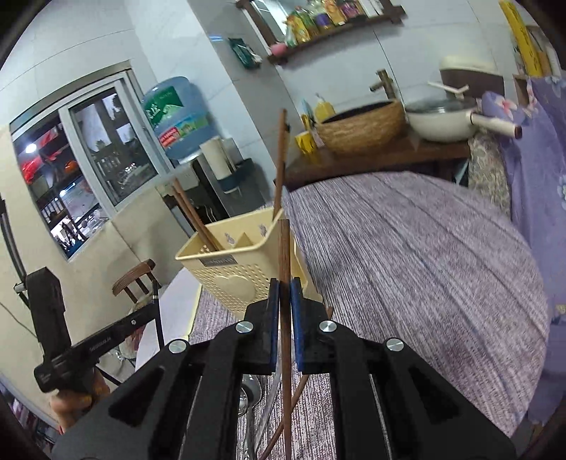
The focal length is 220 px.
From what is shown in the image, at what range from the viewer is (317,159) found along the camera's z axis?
89.4 cm

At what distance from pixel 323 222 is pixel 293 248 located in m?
0.233

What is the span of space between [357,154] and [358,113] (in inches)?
11.96

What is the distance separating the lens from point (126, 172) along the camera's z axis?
90.6cm

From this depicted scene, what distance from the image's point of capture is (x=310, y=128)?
3.494ft

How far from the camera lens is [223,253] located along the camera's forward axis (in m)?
0.207

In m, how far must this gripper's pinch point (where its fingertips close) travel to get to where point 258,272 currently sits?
0.089

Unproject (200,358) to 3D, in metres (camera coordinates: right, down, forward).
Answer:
(-0.029, 0.045, 0.062)

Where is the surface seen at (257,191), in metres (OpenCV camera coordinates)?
(-0.133, -0.186, 1.090)

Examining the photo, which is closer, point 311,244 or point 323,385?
point 323,385

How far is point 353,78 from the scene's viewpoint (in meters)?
0.851

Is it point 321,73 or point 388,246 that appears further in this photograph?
point 321,73

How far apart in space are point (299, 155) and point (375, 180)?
649mm

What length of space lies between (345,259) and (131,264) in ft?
3.207

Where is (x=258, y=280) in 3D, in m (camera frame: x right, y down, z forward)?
(-0.027, 0.054, 0.223)

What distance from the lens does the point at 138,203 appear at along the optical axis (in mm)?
897

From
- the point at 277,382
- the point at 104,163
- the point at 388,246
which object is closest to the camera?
the point at 277,382

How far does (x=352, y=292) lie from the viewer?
0.942 feet

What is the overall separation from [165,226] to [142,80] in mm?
890

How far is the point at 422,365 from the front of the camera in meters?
0.048

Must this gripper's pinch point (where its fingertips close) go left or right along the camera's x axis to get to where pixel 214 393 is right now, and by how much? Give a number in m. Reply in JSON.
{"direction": "left", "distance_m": 0.020}

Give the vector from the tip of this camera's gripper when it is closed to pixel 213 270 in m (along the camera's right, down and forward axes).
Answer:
(-0.081, 0.011, 0.108)

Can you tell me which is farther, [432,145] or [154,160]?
[154,160]

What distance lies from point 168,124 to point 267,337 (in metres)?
0.984

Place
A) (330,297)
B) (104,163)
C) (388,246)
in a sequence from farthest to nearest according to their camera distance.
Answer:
(104,163) → (388,246) → (330,297)

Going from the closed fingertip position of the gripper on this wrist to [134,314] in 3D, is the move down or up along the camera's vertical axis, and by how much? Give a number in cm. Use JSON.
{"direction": "down", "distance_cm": 5.5}

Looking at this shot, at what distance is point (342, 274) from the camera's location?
32.5 centimetres
